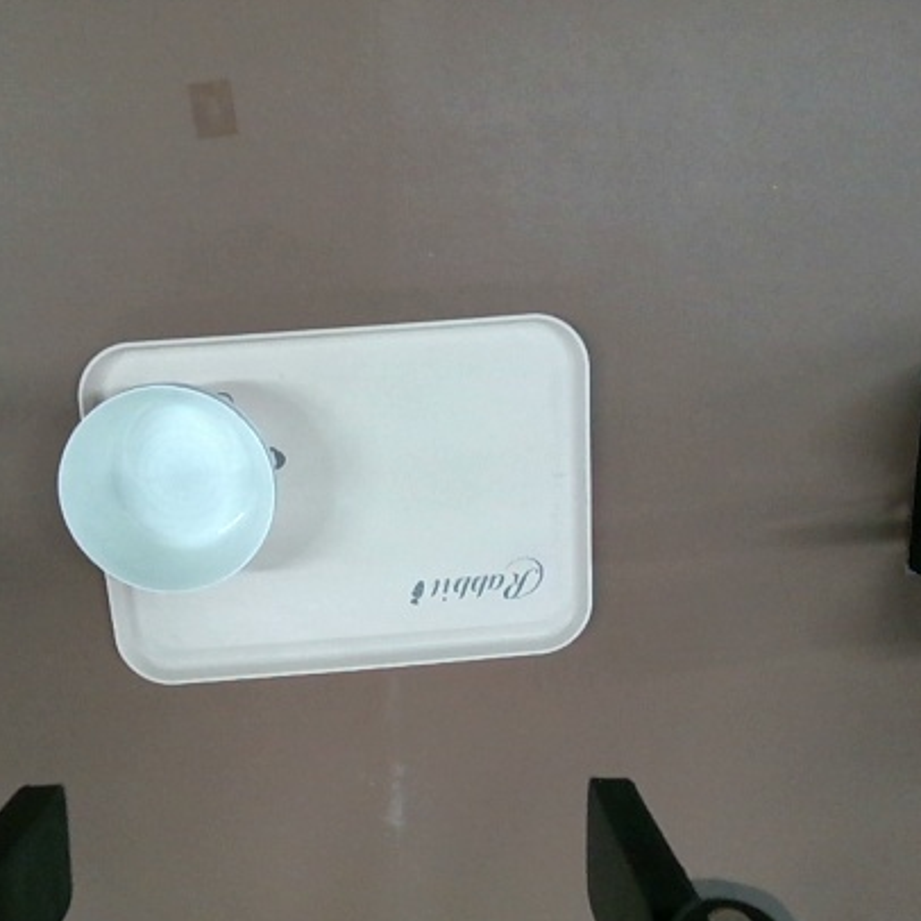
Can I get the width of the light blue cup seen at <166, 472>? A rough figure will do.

5 inches

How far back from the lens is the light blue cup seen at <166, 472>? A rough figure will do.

21 inches

